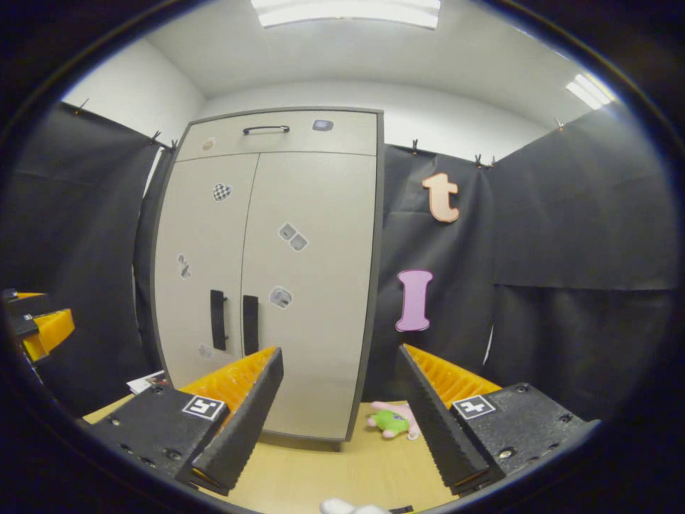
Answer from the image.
Measured in 3D, the distance from the point at (264, 369) to the point at (393, 236) is 91 centimetres.
The camera is separated from the point at (393, 236) by 96 centimetres.
The picture puts the point at (294, 347) at a depth of 42 centimetres.
With the point at (472, 383) set to zero depth, the point at (242, 219) sits at 35 centimetres.
